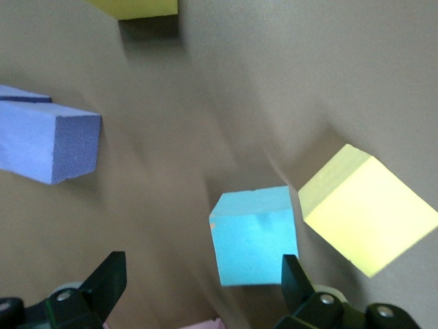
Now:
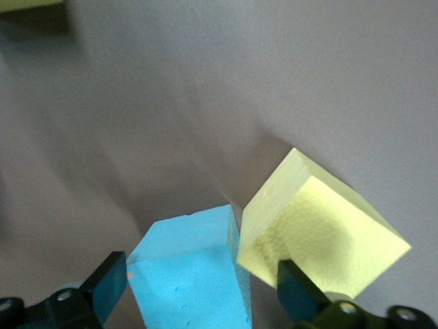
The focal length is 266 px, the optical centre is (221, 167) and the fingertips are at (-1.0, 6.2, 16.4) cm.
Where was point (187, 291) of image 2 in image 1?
[255, 242]
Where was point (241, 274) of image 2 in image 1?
[300, 233]
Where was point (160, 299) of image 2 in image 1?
[234, 245]
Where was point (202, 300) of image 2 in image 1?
[266, 250]
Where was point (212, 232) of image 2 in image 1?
[277, 202]
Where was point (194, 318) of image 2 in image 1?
[257, 263]
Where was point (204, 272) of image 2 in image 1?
[270, 229]
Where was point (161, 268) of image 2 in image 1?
[238, 222]
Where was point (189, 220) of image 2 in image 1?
[254, 194]
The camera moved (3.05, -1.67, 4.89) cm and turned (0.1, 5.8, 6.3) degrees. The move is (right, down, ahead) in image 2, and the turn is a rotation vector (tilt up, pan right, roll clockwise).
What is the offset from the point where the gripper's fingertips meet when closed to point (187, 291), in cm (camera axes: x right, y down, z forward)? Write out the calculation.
Match in image 1: (255, 242)
Lens distortion: small
With the camera's turn undone = (255, 242) rotated by (-0.1, -5.8, -6.3) degrees = (236, 239)
Parallax in y = 239 - 291 = -52 px
Pixels from centre = 239 - 167 = 72 px
Depth = (focal length * move down - pixels from centre * move ahead) / parallax = (266 * (-1.67) - 72 * 4.89) / (-52) = (-444.22 - 352.08) / (-52) = -796.3 / (-52) = 15.3 cm
Right of the camera = (x - centre x) * depth / focal length = (187 - 221) * 15.3 / 266 = -2.0 cm
Down from the camera = (y - centre y) * depth / focal length = (291 - 167) * 15.3 / 266 = 7.1 cm
Offset = (right, down, depth) - fingertips = (-2.0, 7.1, 15.3) - (-1.0, 6.2, 16.4) = (-1.0, 0.9, -1.1) cm
Would the fingertips close on that exact spot? yes
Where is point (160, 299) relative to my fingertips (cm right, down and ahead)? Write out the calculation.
Match in image 1: (234, 245)
Lens distortion: small
With the camera's turn undone = (234, 245) rotated by (-0.1, -5.8, -6.3) degrees = (216, 245)
Parallax in x = 216 - 160 = 56 px
Pixels from centre = 216 - 221 = -5 px
Depth = (focal length * move right - pixels from centre * move ahead) / parallax = (266 * 3.05 - (-5) * 4.89) / 56 = (811.3 - (-24.45)) / 56 = 835.75 / 56 = 14.9 cm
Right of the camera = (x - centre x) * depth / focal length = (160 - 221) * 14.9 / 266 = -3.4 cm
Down from the camera = (y - centre y) * depth / focal length = (299 - 167) * 14.9 / 266 = 7.4 cm
Offset = (right, down, depth) - fingertips = (-3.4, 7.4, 14.9) - (-1.0, 6.2, 16.4) = (-2.4, 1.2, -1.5) cm
Would the fingertips close on that exact spot? maybe
